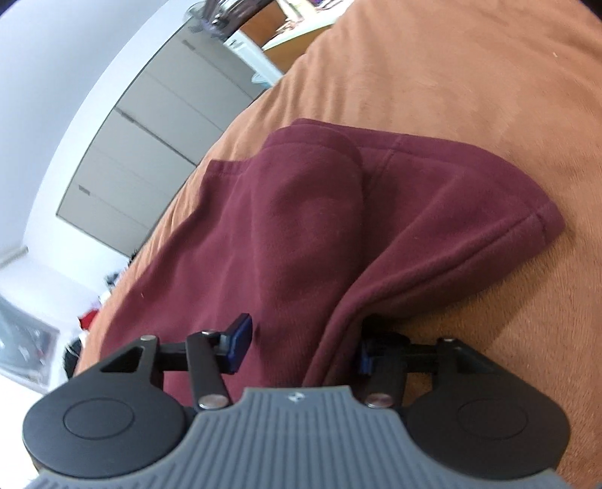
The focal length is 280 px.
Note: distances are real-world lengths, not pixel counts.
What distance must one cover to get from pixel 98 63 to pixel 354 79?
8.945 feet

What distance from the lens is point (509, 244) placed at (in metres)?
0.088

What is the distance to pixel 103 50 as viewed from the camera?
1483mm

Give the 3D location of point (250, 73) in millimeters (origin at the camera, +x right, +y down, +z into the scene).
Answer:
(-460, -1693, 2234)

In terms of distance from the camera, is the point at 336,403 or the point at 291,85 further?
the point at 291,85

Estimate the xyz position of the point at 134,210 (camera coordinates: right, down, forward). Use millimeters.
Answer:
(-1703, -448, 2557)

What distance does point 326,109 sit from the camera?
23.1 cm

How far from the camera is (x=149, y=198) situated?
8.399 feet

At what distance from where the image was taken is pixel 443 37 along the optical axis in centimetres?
16.0

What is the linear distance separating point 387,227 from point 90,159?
2.977m

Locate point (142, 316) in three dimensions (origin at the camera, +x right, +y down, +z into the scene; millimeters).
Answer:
(-141, 56, 223)

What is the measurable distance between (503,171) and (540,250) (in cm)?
4.1

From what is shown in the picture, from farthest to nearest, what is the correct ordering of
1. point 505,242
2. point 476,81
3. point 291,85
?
1. point 291,85
2. point 476,81
3. point 505,242

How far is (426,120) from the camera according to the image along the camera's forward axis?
0.516 feet

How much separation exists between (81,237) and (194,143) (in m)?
1.637

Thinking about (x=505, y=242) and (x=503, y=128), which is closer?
(x=505, y=242)

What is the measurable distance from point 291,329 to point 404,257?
5.1 cm

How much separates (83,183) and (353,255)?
307.0 centimetres

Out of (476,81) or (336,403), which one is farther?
(476,81)

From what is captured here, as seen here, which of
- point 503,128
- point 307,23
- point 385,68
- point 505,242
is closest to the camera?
point 505,242

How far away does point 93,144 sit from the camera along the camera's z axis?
2016 mm

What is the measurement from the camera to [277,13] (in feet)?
2.969

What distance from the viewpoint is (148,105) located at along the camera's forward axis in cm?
204.8
